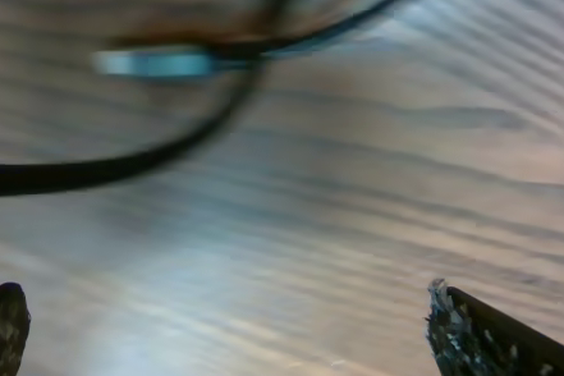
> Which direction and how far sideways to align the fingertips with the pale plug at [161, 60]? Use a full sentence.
Centering the tool tip on the pale plug at [161, 60] calls for a sideways translation of 1.9 cm to the left.
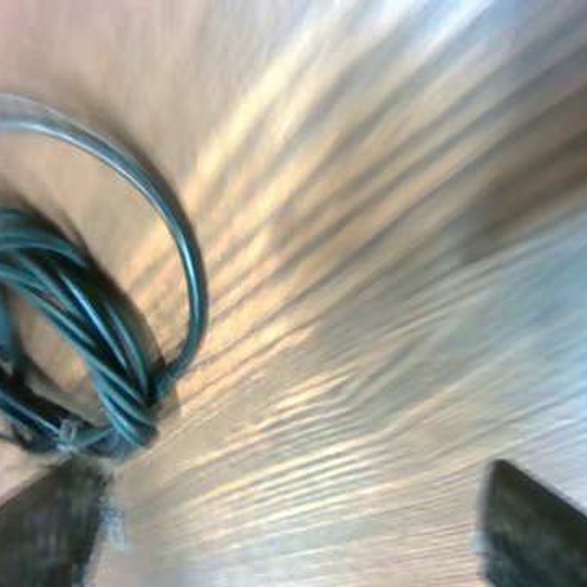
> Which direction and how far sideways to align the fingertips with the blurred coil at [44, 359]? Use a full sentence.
Centering the tool tip on the blurred coil at [44, 359] calls for a sideways translation of 11.5 cm to the left.
